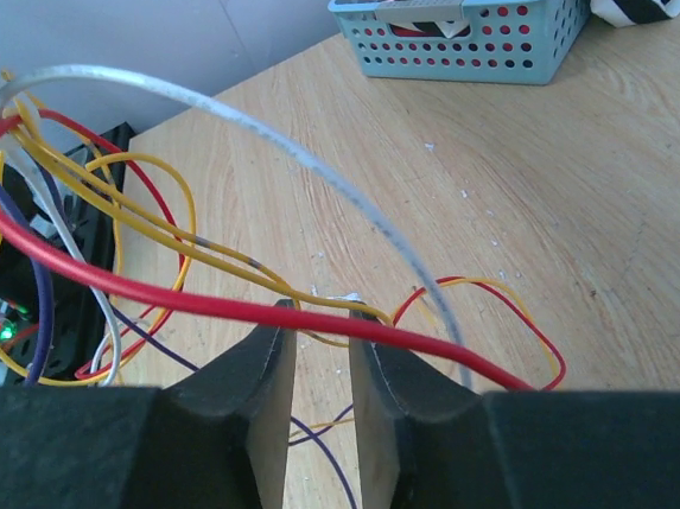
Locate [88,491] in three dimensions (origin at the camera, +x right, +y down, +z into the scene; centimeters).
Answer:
(-1.7, 1.6, 3.0)

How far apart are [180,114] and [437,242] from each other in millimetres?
447

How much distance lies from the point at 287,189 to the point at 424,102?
5.93 inches

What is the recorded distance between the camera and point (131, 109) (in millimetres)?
663

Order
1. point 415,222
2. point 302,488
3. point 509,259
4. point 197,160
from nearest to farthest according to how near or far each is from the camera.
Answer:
point 302,488
point 509,259
point 415,222
point 197,160

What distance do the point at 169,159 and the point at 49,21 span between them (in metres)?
0.236

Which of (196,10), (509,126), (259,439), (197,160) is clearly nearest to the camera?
(259,439)

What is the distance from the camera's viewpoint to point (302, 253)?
365mm

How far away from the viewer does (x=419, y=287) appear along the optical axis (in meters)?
0.305

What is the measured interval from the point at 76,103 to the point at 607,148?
0.650 meters

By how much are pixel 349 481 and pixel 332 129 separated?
1.069 feet

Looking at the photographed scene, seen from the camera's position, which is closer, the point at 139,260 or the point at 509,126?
the point at 509,126

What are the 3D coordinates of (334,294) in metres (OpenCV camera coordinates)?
(-0.004, 0.028, 0.327)

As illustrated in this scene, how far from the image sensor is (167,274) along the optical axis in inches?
16.19

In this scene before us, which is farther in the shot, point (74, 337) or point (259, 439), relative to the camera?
point (74, 337)

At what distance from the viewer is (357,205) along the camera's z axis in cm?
37.1

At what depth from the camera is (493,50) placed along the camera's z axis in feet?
1.257

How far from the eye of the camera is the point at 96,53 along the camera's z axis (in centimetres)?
60.5

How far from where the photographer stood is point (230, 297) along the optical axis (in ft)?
1.197

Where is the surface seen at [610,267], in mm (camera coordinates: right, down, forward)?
(155, 7, 266)

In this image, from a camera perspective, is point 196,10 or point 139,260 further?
point 196,10

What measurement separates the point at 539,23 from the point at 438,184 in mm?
137

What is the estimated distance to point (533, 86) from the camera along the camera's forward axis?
391 mm
